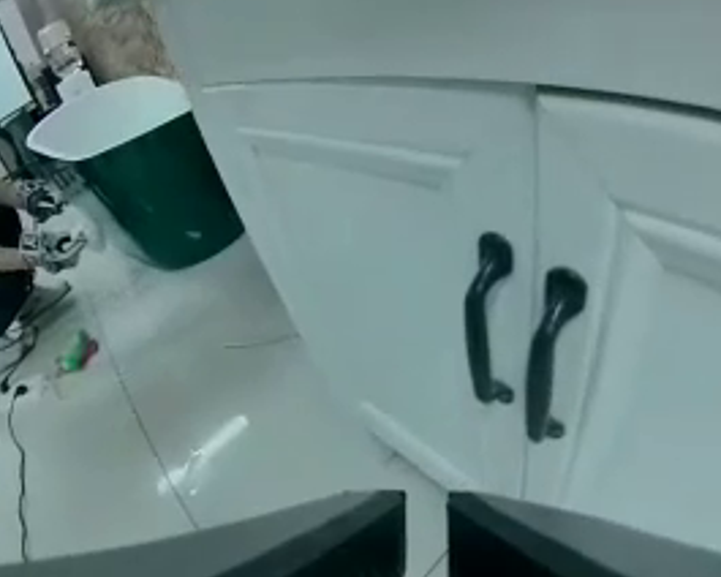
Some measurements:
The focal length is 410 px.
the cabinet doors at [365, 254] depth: 27 cm.
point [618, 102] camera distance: 9 cm.
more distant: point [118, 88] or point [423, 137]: Point [118, 88].
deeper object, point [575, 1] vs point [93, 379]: Point [93, 379].
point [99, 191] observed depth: 126 cm.
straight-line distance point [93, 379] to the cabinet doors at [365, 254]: 122 cm.
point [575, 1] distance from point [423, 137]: 8 cm.
